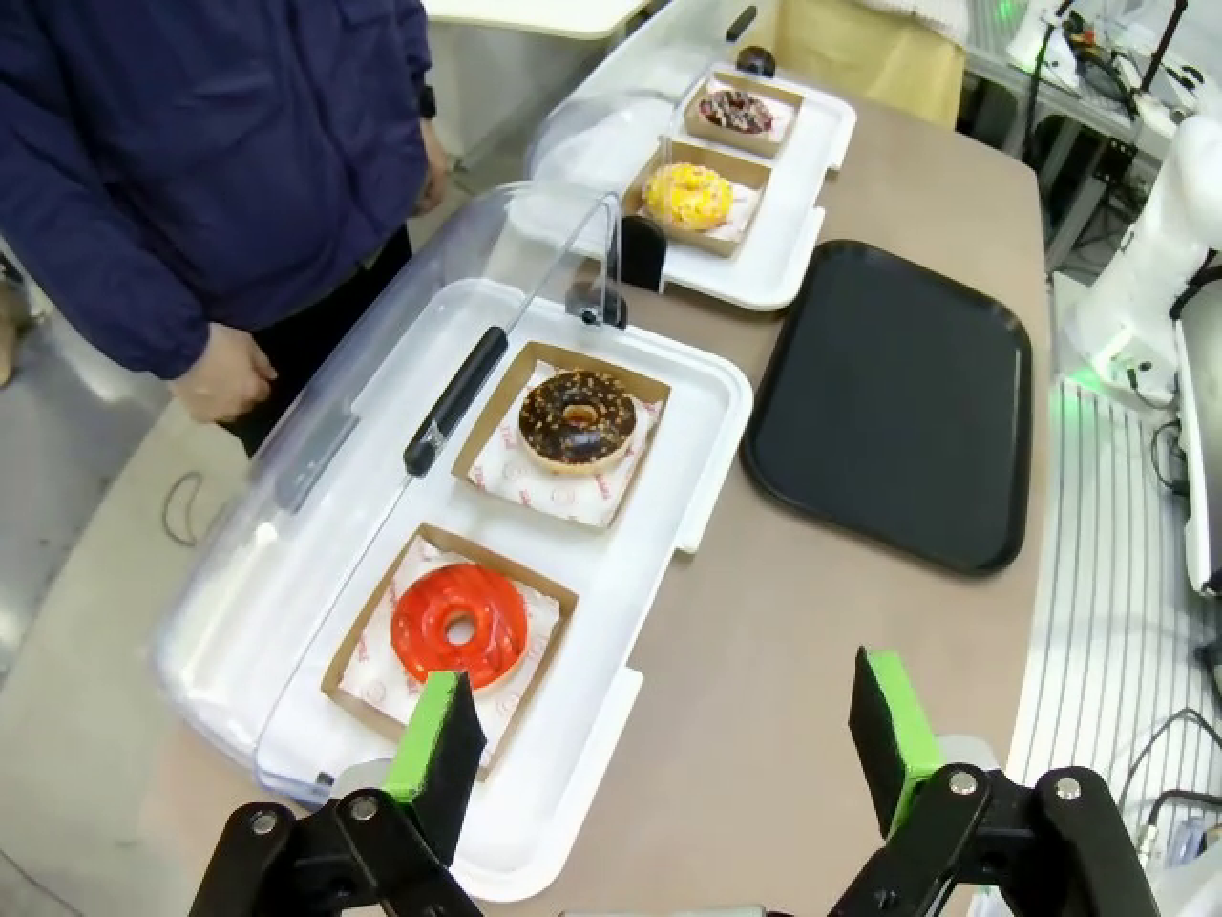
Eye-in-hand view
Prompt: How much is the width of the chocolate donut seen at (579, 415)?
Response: 0.090 meters

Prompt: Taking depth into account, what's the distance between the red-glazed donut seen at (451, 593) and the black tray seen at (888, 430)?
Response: 0.400 meters

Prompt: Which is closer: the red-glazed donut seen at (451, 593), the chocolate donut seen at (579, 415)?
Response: the red-glazed donut

